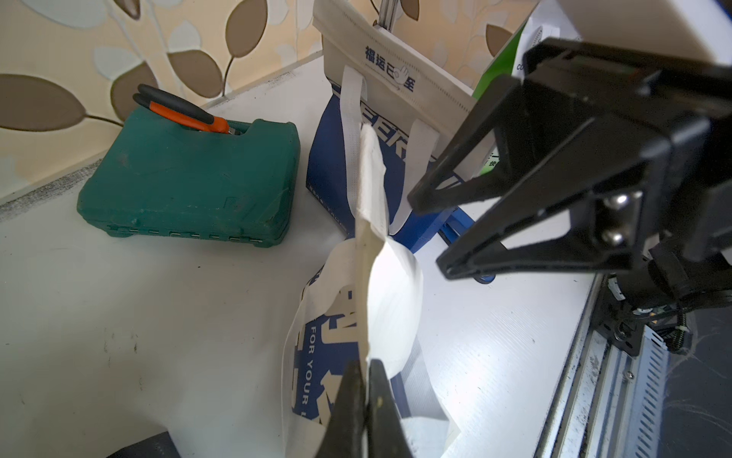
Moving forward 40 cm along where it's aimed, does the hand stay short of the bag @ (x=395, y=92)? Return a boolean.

False

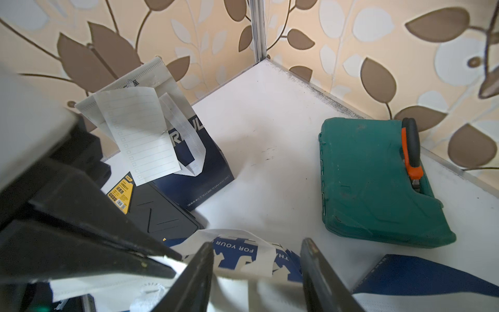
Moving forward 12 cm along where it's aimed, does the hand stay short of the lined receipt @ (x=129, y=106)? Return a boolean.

True

